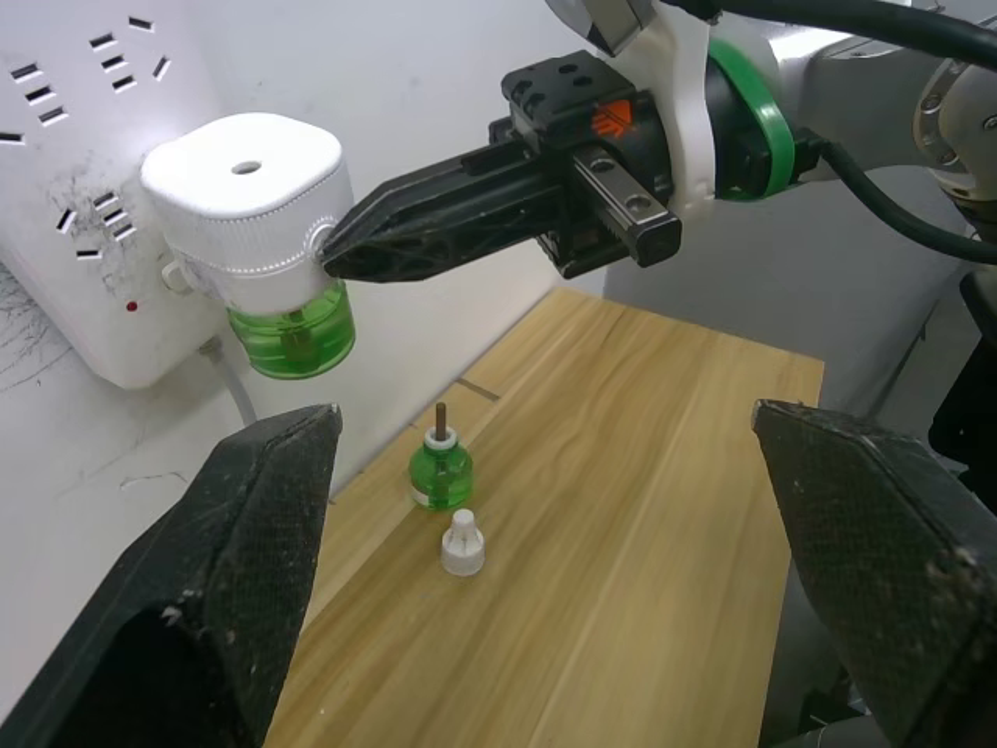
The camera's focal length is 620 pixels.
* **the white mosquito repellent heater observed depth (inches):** 7.0
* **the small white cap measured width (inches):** 1.1
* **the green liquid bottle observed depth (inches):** 8.4
